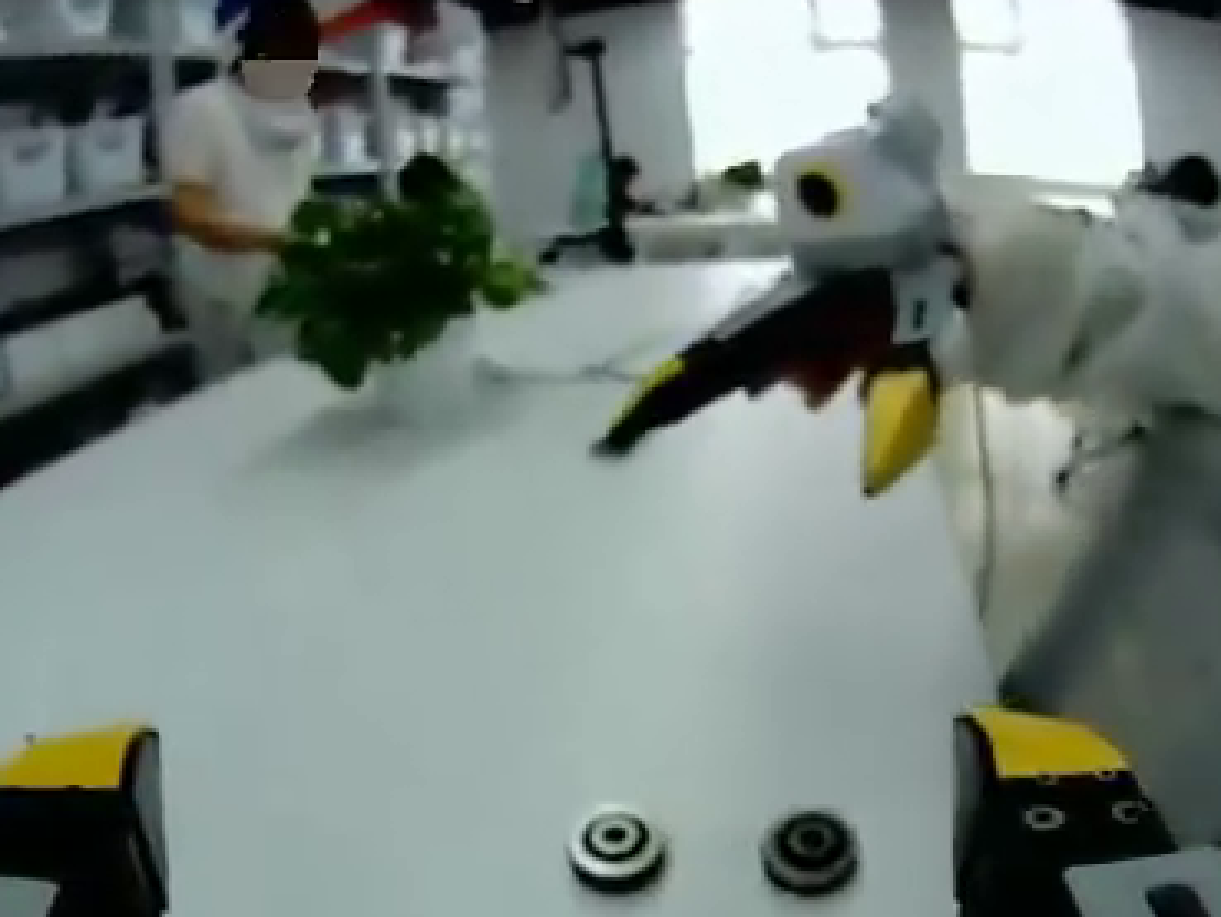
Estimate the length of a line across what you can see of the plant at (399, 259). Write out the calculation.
Actual size ≈ 28.8 cm
Opposite edges: (283, 320), (489, 212)
Size in pixels = sqrt((489 - 283)^2 + (320 - 212)^2) = 233 px
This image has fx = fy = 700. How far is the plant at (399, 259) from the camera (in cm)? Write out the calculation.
Distance from the camera = focal length * actual size / size in pixels = 700 * 28.8 / 233 = 86.5 cm
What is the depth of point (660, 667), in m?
0.406
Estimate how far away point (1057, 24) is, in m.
3.715
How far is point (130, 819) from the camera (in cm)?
6.8
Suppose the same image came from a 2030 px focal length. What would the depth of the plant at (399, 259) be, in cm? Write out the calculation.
Distance from the camera = focal length * actual size / size in pixels = 2030 * 28.8 / 233 = 250.9 cm
